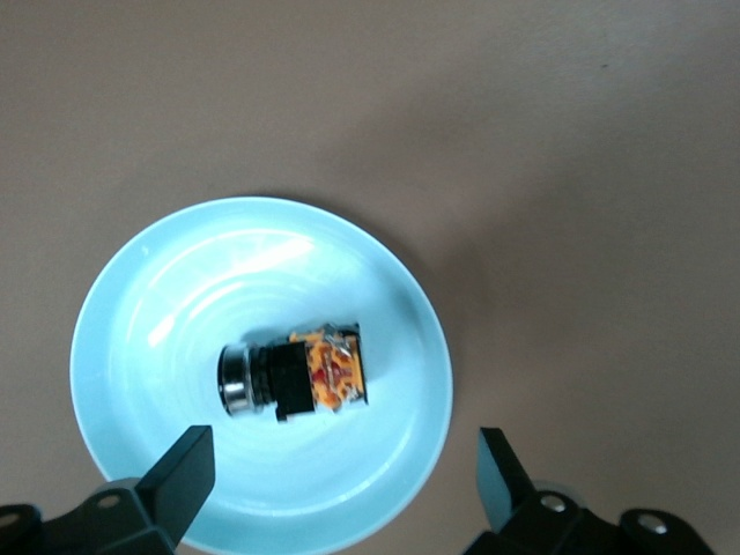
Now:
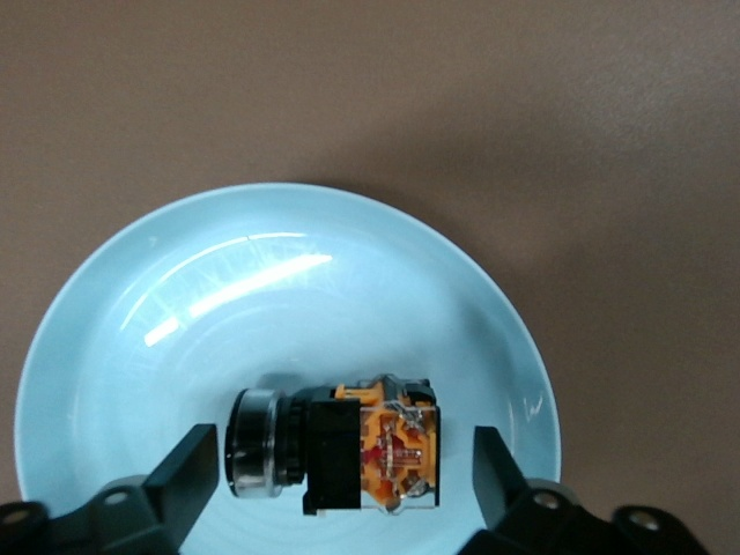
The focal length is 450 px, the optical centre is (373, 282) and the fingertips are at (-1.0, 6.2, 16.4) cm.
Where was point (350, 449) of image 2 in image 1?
[302, 373]
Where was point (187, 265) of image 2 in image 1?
[175, 264]
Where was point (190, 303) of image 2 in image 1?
[181, 290]
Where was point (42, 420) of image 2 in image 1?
[89, 388]
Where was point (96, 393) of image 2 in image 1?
[123, 365]
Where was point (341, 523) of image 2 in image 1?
[306, 424]
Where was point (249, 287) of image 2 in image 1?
[221, 273]
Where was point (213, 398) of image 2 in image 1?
[207, 356]
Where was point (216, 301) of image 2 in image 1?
[200, 286]
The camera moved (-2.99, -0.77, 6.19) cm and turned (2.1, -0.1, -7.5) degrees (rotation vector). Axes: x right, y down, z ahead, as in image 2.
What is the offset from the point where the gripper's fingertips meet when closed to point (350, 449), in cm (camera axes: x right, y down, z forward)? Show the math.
Same point in image 1: (302, 373)
Lens distortion: small
Without the rotation = (302, 373) rotated by (-2.1, 0.1, 7.5) degrees = (290, 380)
Disparity in y = 380 - 449 = -69 px
Pixels from centre = 380 - 282 = 98 px
Depth = (focal length * move down - pixels from centre * move ahead) / disparity = (450 * (-0.77) - 98 * 6.19) / (-69) = (-346.5 - 606.62) / (-69) = -953.12 / (-69) = 13.8 cm
Right of the camera = (x - centre x) * depth / focal length = (350 - 373) * 13.8 / 450 = -0.7 cm
Down from the camera = (y - centre y) * depth / focal length = (449 - 282) * 13.8 / 450 = 5.1 cm
From the fingertips = (right, down, depth) - fingertips = (-0.7, 5.1, 13.8) - (-1.0, 6.2, 16.4) = (0.3, -1.1, -2.6) cm
Between the fingers? maybe
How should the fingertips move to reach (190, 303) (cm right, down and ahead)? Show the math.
Same point in image 1: (181, 290)
Lens distortion: small
Without the rotation = (181, 290) rotated by (-2.1, 0.1, 7.5) degrees = (181, 281)
Disparity in y = 281 - 303 = -22 px
Pixels from centre = 281 - 282 = -1 px
Depth = (focal length * move down - pixels from centre * move ahead) / disparity = (450 * (-0.77) - (-1) * 6.19) / (-22) = (-346.5 - (-6.19)) / (-22) = -340.31 / (-22) = 15.5 cm
Right of the camera = (x - centre x) * depth / focal length = (190 - 373) * 15.5 / 450 = -6.3 cm
Down from the camera = (y - centre y) * depth / focal length = (303 - 282) * 15.5 / 450 = 0.7 cm
From the fingertips = (right, down, depth) - fingertips = (-6.3, 0.7, 15.5) - (-1.0, 6.2, 16.4) = (-5.3, -5.5, -0.9) cm
Between the fingers? no
